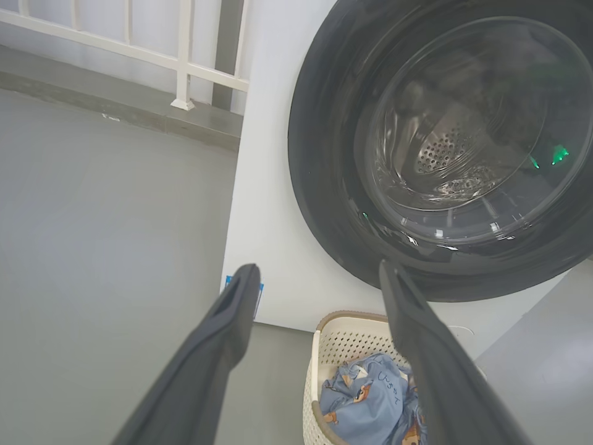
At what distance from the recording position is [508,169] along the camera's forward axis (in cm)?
41.5

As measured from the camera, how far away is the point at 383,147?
0.406 metres

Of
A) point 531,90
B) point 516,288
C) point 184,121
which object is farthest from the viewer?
point 184,121

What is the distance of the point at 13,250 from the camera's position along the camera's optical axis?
2.054ft

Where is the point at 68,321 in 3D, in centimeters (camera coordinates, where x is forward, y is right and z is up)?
(54.1, -37.6, -16.5)

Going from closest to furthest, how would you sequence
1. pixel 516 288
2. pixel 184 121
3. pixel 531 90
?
1. pixel 531 90
2. pixel 516 288
3. pixel 184 121

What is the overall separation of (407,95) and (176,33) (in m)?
0.976

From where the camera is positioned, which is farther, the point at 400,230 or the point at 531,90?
the point at 400,230

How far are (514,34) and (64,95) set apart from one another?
134.0cm

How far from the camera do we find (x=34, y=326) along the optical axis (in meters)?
0.520

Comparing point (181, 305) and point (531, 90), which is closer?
point (531, 90)

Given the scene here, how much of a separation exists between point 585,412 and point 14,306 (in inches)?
46.07

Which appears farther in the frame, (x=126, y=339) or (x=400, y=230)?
(x=126, y=339)

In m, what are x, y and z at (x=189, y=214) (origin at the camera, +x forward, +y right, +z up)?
(0.834, -0.276, 0.022)

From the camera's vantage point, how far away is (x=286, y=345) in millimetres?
598

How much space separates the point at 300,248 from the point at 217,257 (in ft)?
1.031

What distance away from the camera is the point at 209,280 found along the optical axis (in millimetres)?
677

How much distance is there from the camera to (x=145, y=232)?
0.746 metres

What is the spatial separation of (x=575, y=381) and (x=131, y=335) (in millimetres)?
1007

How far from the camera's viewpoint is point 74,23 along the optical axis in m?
1.026

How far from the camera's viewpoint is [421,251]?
44.5cm

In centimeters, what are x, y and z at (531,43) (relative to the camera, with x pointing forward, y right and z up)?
(29.6, 25.4, 19.5)

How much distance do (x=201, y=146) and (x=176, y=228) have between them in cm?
43.2
